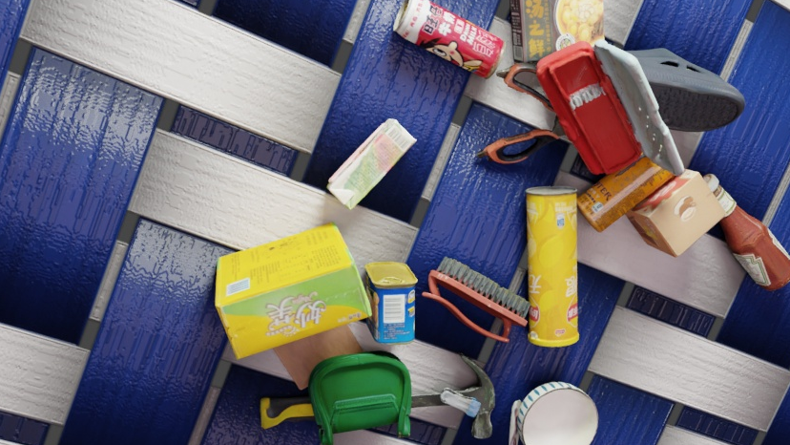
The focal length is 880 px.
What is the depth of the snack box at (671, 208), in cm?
120.9
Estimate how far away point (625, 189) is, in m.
1.16
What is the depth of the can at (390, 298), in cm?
113.2
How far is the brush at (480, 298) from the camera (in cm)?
118.3
